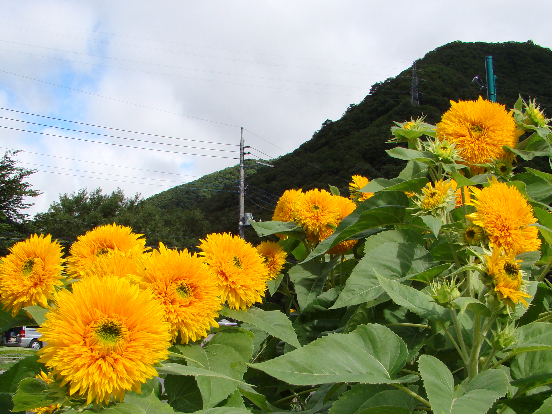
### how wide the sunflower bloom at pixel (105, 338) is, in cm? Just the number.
13.9

